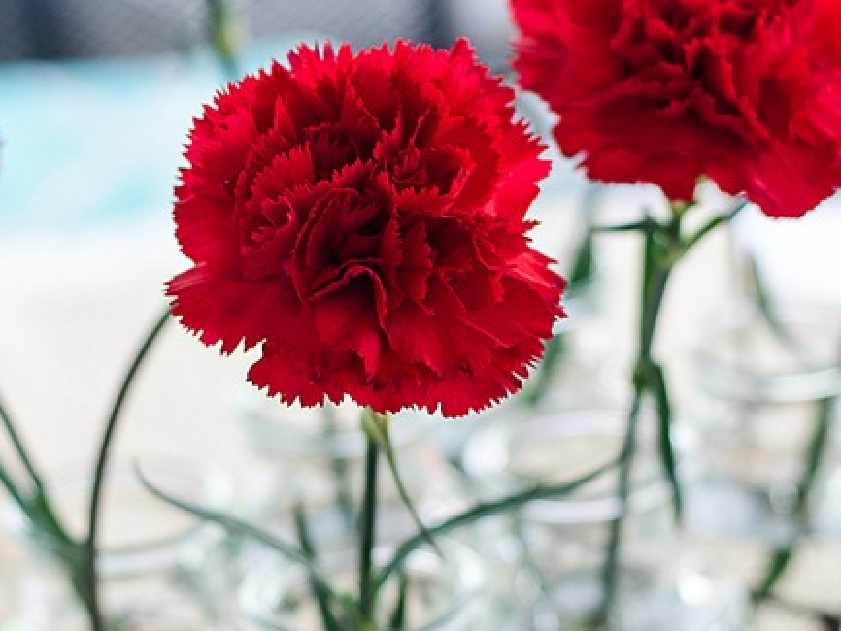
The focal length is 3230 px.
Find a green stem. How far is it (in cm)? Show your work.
Position in the image: (641, 389)
Edge pixels: (603, 626), (676, 210)
Span in pixels = √((676 − 603)² + (626 − 210)²) = 422 px
Actual span ≈ 7.7 cm
Depth = focal length × actual span ÷ span in pixels = 3230 × 7.7 ÷ 422 = 58.9 cm
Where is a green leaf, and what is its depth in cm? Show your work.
Position in the image: (490, 511)
Edge pixels: (375, 579), (618, 457)
Span in pixels = √((618 − 375)² + (579 − 457)²) = 272 px
Actual span ≈ 4.9 cm
Depth = focal length × actual span ÷ span in pixels = 3230 × 4.9 ÷ 272 = 58.2 cm
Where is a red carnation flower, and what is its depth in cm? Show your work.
Position in the image: (368, 230)
Edge pixels: (208, 109), (535, 358)
Span in pixels = √((535 − 208)² + (358 − 109)²) = 411 px
Actual span ≈ 6.5 cm
Depth = focal length × actual span ÷ span in pixels = 3230 × 6.5 ÷ 411 = 51.1 cm
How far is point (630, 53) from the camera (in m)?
0.55
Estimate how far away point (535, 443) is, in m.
0.73
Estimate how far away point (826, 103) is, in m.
0.55
